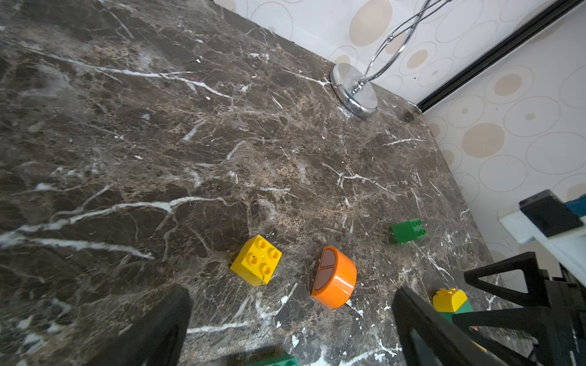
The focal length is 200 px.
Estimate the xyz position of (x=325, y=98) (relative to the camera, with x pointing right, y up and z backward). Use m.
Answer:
(0.076, 0.171, -0.442)

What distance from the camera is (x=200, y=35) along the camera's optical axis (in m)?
0.323

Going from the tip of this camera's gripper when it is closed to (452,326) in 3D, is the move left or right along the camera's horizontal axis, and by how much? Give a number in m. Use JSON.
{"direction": "right", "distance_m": 0.055}

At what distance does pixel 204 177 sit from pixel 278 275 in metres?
0.138

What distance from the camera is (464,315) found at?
21.8 centimetres

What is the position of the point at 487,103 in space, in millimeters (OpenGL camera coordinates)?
(635, 242, -658)

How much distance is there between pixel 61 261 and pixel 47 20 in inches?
9.49

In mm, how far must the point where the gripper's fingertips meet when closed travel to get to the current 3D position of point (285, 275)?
156

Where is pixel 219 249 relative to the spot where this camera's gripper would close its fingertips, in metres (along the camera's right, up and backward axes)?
(-0.075, -0.015, -0.121)

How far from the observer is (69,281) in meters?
0.154

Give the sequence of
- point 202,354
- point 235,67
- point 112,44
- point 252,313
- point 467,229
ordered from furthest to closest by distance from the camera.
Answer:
point 467,229
point 235,67
point 112,44
point 252,313
point 202,354

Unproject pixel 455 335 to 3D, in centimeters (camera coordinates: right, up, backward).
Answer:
(5.3, -4.6, -6.6)

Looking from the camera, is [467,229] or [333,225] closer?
[333,225]

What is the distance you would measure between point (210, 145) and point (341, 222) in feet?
0.716

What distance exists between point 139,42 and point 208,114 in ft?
0.394

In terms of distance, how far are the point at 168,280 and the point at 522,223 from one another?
337mm

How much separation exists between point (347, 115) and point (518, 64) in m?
0.598

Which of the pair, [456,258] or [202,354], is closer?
[202,354]

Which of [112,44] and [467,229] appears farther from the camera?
[467,229]

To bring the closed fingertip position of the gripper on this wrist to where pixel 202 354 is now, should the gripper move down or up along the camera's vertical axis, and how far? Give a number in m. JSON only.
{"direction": "down", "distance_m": 0.088}

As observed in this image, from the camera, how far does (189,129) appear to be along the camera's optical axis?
252 mm

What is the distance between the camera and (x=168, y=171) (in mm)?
221

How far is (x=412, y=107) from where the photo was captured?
0.713 meters

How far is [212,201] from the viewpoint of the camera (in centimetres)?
23.3

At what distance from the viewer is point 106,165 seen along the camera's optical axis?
7.64 inches

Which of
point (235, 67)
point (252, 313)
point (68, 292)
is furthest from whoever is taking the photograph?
point (235, 67)

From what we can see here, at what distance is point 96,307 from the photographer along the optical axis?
0.156m
